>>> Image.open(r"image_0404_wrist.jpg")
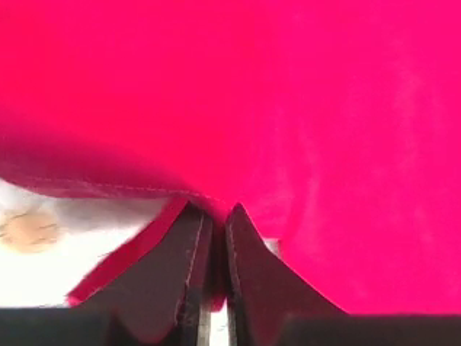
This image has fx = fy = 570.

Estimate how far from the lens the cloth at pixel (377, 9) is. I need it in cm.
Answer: Maybe 21.7 centimetres.
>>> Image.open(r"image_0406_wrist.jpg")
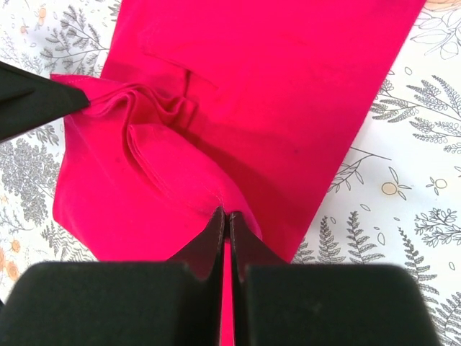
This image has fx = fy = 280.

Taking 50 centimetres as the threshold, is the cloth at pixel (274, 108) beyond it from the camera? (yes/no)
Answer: no
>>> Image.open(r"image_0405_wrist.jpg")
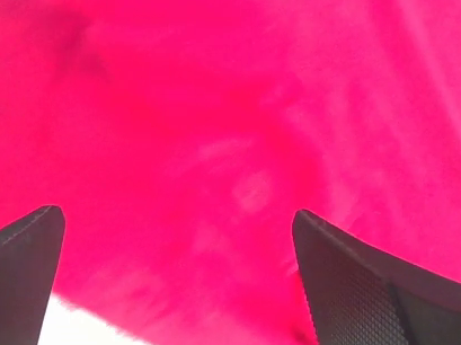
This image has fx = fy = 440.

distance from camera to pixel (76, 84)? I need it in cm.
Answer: I'd say 19.7 centimetres.
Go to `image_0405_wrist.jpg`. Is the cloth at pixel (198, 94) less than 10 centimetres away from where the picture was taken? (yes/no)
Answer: no
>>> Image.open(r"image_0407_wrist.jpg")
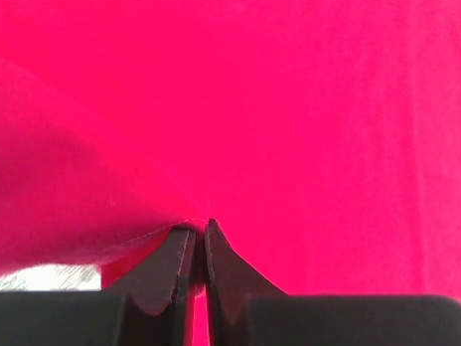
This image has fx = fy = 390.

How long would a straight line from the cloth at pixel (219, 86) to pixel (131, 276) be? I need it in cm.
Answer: Looks like 20.1 centimetres.
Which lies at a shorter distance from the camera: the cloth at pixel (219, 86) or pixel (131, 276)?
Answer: Pixel (131, 276), by the look of it.
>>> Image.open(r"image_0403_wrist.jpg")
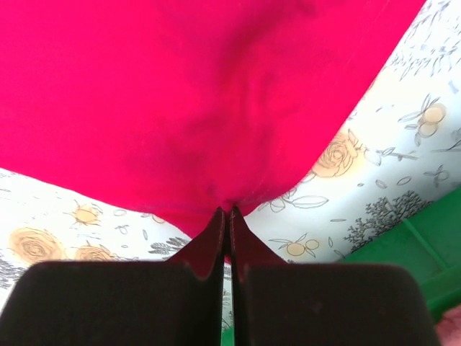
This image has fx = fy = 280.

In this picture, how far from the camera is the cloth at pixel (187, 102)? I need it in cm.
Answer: Approximately 13.9 centimetres.
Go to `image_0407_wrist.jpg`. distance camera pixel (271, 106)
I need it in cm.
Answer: Somewhere near 29.7 centimetres.
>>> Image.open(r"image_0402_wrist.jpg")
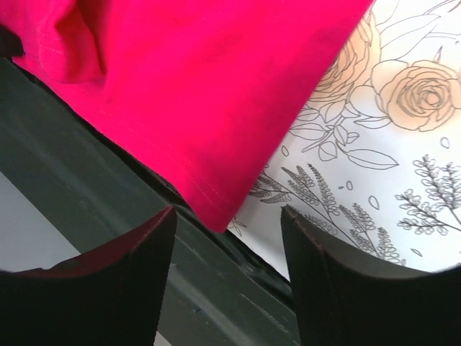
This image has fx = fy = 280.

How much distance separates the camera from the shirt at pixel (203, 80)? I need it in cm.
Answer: 14.3 centimetres.
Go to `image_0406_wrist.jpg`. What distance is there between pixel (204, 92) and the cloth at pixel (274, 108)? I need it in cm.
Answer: I'd say 6.1 centimetres.
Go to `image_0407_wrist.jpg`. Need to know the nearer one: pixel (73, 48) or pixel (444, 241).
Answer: Pretty sure it's pixel (73, 48).
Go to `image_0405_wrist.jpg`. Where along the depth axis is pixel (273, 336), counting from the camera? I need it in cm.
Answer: Roughly 29.1 centimetres from the viewpoint.
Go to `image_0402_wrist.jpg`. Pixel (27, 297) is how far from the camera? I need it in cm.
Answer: The depth is 4.5 centimetres.
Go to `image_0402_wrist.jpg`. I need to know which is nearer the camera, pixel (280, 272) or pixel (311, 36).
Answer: The closer one is pixel (311, 36).
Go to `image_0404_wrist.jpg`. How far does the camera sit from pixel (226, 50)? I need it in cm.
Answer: Roughly 19.9 centimetres.
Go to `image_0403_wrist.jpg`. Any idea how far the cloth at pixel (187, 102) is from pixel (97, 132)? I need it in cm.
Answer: Approximately 5.3 centimetres.
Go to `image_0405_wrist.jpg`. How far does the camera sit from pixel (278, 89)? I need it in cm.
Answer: It's roughly 24.4 centimetres from the lens.
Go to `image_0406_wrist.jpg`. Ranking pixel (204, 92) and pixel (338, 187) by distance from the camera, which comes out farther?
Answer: It's pixel (204, 92).
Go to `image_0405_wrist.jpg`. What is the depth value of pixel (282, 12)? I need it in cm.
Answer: Close to 23.3 centimetres.
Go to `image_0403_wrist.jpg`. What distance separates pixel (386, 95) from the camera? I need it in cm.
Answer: About 13.6 centimetres.
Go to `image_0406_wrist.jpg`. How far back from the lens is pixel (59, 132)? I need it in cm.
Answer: That's 32.6 centimetres.
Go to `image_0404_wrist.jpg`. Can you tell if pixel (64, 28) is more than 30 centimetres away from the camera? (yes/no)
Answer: no
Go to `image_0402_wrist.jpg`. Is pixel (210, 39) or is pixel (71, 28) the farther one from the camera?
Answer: I'd go with pixel (71, 28).
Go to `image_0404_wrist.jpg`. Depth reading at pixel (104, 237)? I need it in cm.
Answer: It's about 21.3 centimetres away.
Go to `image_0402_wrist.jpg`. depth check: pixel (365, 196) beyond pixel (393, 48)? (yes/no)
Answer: yes
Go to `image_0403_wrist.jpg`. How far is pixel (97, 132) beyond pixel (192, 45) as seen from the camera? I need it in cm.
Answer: Roughly 2.3 centimetres.
